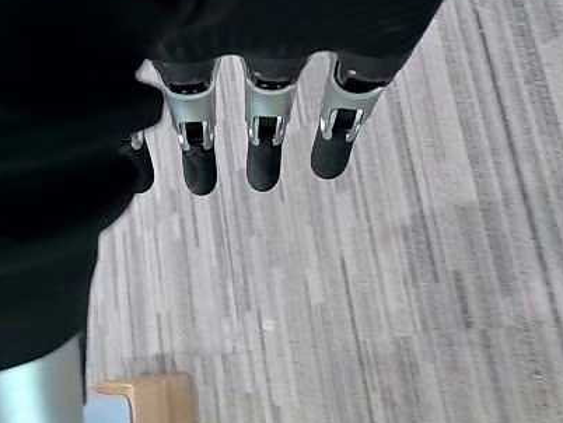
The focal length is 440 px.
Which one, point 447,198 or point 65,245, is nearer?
point 65,245

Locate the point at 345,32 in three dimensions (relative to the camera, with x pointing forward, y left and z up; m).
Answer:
(0.084, -0.011, 0.032)

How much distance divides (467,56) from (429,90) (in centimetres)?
5.5

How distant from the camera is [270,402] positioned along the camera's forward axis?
78.4cm

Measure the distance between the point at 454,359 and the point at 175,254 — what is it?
24.57 inches

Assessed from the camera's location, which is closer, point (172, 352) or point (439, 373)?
point (439, 373)

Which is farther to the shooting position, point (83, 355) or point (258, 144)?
point (258, 144)

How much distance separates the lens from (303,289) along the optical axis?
74.4cm

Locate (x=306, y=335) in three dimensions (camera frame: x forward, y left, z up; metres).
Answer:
(0.735, -0.041, -0.209)

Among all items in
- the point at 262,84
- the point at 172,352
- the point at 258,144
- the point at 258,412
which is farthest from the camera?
the point at 172,352

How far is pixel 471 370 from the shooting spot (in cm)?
56.0

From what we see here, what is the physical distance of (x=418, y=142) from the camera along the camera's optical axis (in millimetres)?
623

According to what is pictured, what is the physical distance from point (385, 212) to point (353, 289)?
0.127 meters

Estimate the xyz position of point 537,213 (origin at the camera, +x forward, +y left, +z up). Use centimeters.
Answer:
(52.6, -28.6, -0.4)

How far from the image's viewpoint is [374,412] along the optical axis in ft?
2.119

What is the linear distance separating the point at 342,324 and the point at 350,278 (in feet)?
0.247

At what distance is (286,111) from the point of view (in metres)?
0.154

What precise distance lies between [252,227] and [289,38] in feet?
2.460

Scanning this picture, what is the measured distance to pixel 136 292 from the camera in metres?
1.096

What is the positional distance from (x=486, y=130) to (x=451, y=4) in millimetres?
171

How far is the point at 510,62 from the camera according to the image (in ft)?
1.824

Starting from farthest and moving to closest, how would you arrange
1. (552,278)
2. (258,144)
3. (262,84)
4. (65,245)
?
(552,278)
(258,144)
(262,84)
(65,245)

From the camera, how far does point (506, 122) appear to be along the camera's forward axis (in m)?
0.554
